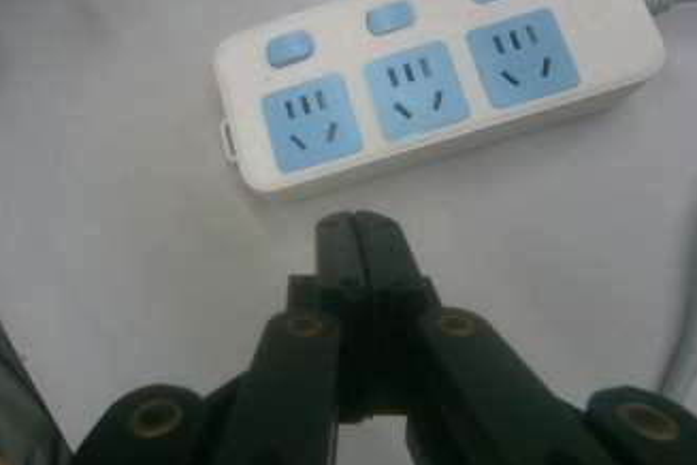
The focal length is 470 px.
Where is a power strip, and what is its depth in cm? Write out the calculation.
Pixel: (480, 52)
Endpoints: (227, 123), (643, 2)
Apparent size = √((643 − 227)² + (123 − 2)²) = 433 px
Actual size ≈ 16.6 cm
Depth = focal length × actual size ÷ apparent size = 470 × 16.6 ÷ 433 = 18.0 cm
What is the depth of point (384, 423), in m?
0.19
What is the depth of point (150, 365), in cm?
20.6
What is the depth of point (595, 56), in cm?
17.3
